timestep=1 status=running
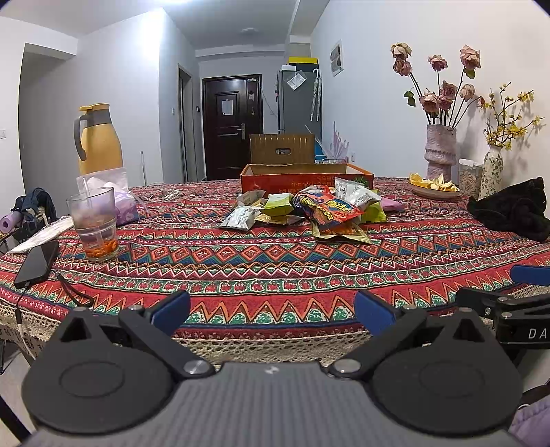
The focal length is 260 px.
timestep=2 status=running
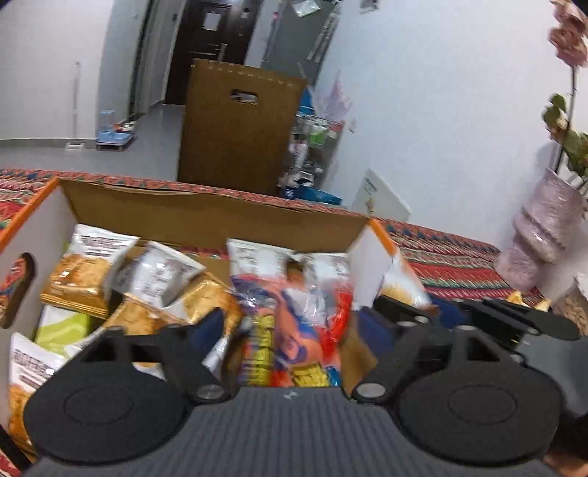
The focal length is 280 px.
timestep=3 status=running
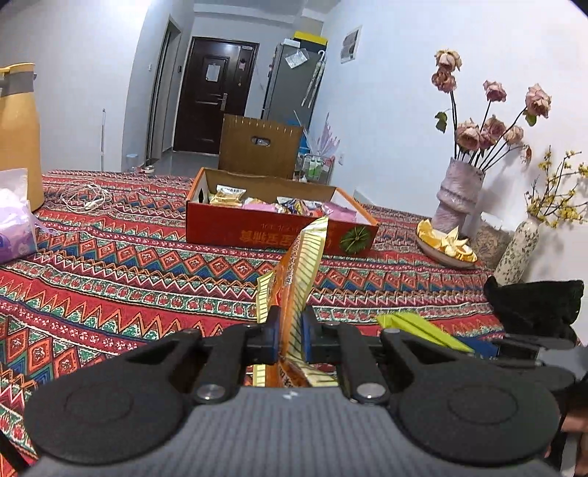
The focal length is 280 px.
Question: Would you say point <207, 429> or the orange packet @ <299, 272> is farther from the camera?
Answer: orange packet @ <299, 272>

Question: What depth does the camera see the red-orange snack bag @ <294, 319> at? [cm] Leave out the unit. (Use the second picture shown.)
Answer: 18.0

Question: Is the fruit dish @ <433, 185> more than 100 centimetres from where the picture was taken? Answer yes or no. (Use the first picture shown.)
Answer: No.

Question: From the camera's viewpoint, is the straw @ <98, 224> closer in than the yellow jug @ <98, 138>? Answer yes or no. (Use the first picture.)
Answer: Yes.

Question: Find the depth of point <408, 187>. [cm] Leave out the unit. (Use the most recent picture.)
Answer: 120.3

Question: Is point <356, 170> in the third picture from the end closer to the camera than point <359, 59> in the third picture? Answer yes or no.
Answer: Yes.

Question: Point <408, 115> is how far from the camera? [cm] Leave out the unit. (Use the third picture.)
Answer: 120.6

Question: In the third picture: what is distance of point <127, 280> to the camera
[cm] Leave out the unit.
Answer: 30.4

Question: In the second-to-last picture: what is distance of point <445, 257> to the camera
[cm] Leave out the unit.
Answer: 41.8

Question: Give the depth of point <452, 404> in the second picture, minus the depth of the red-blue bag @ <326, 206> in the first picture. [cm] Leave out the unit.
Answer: -40.6

